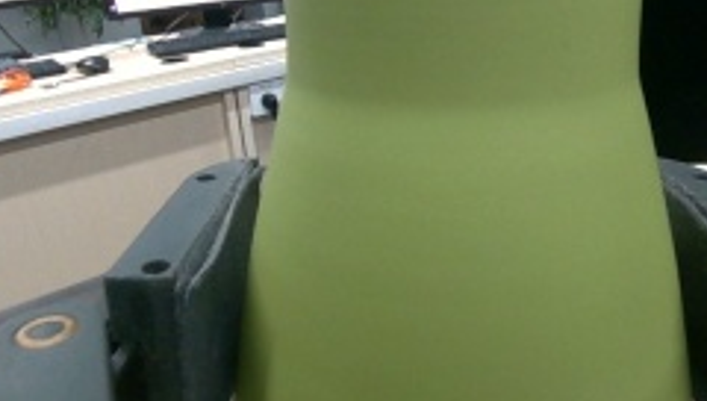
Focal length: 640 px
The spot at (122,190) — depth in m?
Around 1.45 m
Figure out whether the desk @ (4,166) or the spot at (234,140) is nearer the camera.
The desk @ (4,166)
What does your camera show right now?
A smooth green surface fills the middle of the view between dark gripper parts, with a light-coloured desk holding a keyboard and other items behind it on the left.
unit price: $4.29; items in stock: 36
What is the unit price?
The unit price is $4.29.
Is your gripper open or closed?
Open, with its jaws apart.
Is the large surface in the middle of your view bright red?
No, it is green.
